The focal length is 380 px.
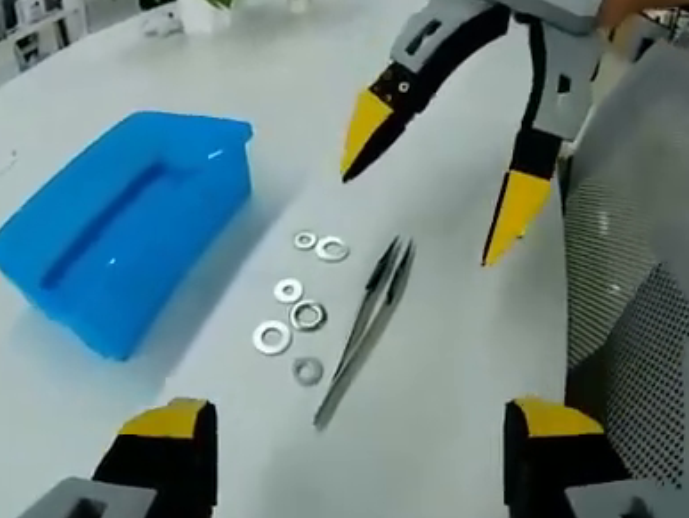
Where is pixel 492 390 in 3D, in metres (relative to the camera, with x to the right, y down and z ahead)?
(0.071, 0.065, 0.165)

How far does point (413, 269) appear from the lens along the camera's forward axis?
0.712 feet

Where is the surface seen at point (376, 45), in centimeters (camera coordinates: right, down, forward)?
(4.7, -32.7, 50.9)

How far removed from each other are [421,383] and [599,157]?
0.876ft

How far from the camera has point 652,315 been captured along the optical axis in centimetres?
17.2

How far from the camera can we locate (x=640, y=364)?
16.0 centimetres

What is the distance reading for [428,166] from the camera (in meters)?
0.29

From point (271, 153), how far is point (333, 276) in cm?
13.9

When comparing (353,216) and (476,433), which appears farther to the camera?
(353,216)

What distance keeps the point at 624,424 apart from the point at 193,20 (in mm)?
844

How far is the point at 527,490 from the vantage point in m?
0.07

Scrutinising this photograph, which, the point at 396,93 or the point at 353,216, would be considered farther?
the point at 353,216

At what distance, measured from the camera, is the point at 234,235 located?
23.5 centimetres

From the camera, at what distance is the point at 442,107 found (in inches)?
14.22

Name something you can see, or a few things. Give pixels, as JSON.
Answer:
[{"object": "mesh chair", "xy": [672, 291]}]

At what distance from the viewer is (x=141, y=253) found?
167 millimetres

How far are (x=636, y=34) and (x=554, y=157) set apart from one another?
5.10m

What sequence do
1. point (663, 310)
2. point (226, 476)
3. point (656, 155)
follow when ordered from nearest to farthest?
1. point (226, 476)
2. point (663, 310)
3. point (656, 155)
